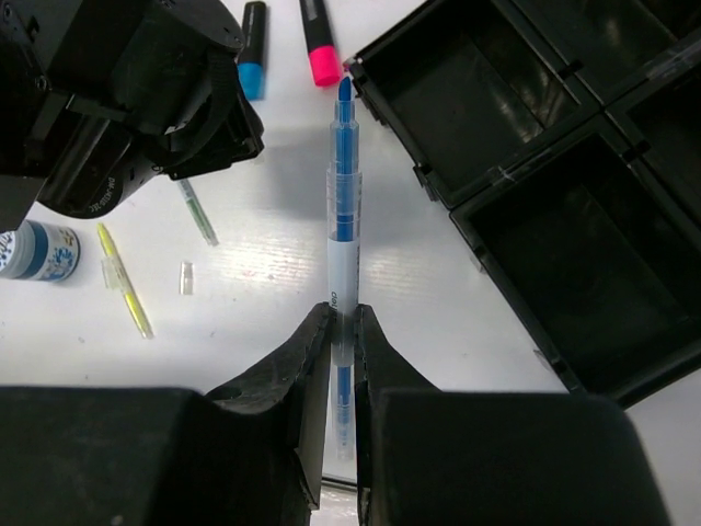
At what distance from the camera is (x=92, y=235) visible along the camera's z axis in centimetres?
47.5

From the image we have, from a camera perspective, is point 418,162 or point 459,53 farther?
point 459,53

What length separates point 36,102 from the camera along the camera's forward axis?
157 mm

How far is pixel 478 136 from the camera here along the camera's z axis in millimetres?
376

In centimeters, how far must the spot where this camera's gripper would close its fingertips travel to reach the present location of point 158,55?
12.3

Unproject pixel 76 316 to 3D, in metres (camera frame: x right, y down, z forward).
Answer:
(-0.313, 0.062, 0.469)

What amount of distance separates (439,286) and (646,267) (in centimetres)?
16.1

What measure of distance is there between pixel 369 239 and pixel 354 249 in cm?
26.5

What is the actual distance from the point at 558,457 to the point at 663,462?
382 mm

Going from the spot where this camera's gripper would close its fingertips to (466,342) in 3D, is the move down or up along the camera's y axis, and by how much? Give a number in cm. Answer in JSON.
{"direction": "down", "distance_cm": 5.1}

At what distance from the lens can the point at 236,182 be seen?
0.43 meters

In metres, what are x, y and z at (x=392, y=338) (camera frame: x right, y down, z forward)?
(0.029, 0.069, 0.379)

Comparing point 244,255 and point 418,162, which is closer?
point 418,162

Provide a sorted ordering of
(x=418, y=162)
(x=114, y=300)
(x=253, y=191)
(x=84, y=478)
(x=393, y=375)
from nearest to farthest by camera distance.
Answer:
(x=84, y=478) → (x=393, y=375) → (x=418, y=162) → (x=253, y=191) → (x=114, y=300)

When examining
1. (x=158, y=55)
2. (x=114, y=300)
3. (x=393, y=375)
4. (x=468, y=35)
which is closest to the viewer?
(x=393, y=375)

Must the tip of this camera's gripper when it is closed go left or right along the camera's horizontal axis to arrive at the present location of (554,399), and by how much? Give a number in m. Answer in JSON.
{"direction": "right", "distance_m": 0.021}

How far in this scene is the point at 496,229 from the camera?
0.36m

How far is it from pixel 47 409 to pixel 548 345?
286 millimetres

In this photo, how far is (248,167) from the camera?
0.43 metres

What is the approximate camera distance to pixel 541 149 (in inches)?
11.32

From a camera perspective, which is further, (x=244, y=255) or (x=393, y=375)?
(x=244, y=255)

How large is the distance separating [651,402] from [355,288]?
1.012ft

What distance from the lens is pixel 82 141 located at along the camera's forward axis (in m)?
0.18

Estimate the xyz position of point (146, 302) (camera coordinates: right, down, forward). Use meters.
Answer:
(-0.224, 0.045, 0.448)

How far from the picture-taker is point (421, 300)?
376 mm

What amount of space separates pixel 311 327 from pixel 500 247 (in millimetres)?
279

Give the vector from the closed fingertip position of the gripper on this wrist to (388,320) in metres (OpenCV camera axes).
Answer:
(0.031, 0.035, 0.232)
